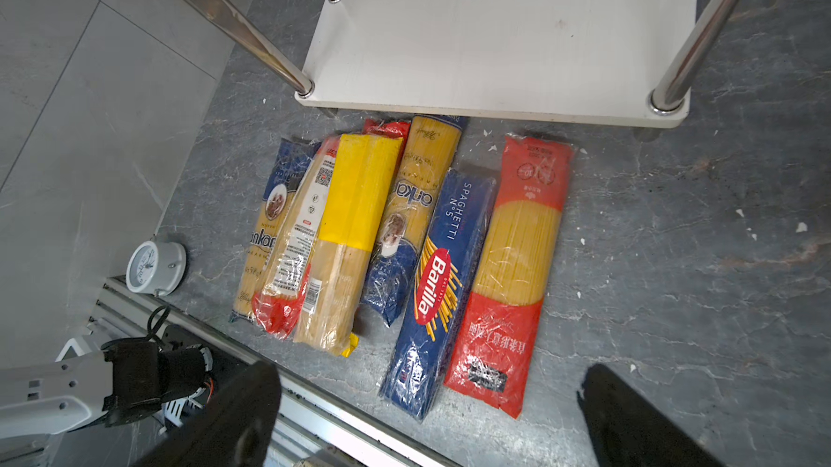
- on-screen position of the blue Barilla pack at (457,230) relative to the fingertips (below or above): above
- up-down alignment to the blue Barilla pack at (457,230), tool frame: down 11.4 cm
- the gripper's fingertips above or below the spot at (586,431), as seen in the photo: above
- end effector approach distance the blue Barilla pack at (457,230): 25.4 cm
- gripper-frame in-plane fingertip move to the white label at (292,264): left 18.7 cm, down 18.7 cm
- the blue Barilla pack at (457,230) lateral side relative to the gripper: right
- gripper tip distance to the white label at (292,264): 39.4 cm
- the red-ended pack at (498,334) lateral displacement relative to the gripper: right 7.6 cm
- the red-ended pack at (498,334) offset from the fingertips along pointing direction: 17.9 cm
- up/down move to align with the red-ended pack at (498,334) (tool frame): down 19.0 cm
